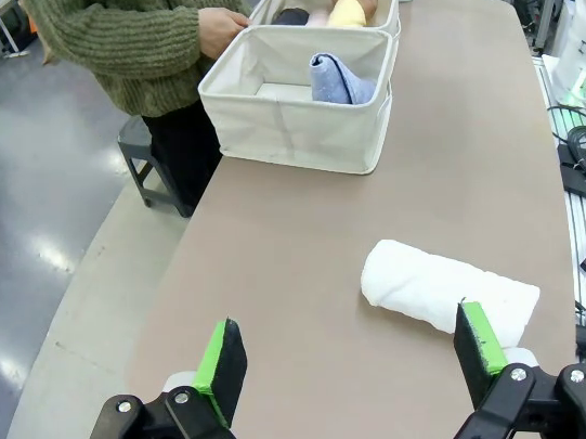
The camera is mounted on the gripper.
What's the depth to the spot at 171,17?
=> 562 mm
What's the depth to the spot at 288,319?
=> 504 mm
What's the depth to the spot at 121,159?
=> 2067 mm
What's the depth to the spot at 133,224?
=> 1783 mm
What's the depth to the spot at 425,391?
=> 424 mm
